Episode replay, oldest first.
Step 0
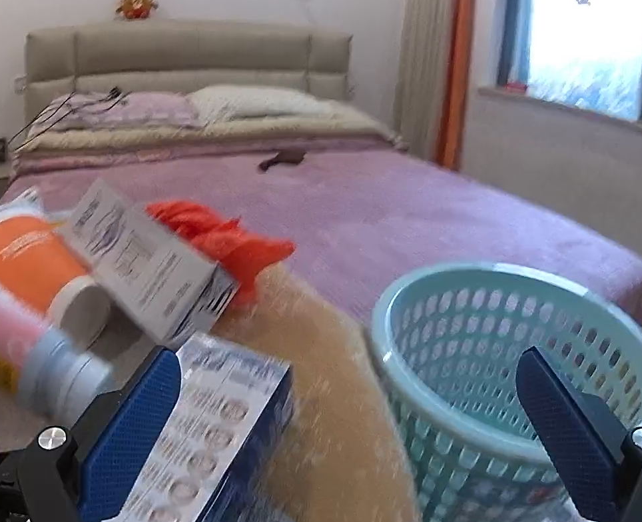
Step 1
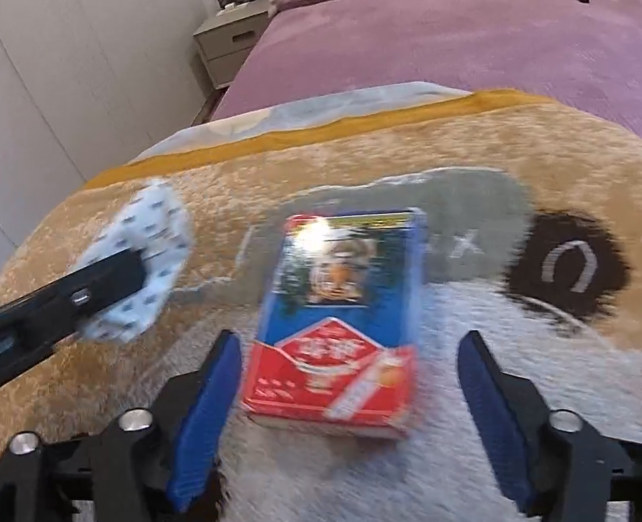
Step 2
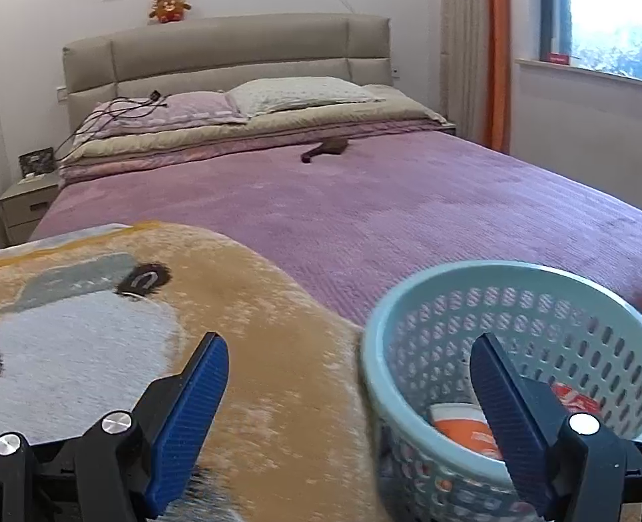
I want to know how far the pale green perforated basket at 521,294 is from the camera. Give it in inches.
15.8 inches
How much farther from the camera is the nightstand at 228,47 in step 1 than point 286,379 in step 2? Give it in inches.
58.7 inches
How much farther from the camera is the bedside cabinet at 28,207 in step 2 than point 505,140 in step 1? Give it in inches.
60.7 inches
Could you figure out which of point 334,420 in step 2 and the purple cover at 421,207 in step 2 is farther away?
the purple cover at 421,207 in step 2
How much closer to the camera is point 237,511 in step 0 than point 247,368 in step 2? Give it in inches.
4.9 inches
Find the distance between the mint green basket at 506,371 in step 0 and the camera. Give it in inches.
17.4 inches
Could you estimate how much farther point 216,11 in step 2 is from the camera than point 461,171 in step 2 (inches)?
27.0 inches
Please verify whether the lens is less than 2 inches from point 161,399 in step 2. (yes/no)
no
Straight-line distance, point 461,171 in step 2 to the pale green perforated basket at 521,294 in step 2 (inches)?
38.5 inches
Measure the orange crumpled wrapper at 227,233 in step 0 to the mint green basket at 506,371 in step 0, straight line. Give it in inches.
14.3 inches
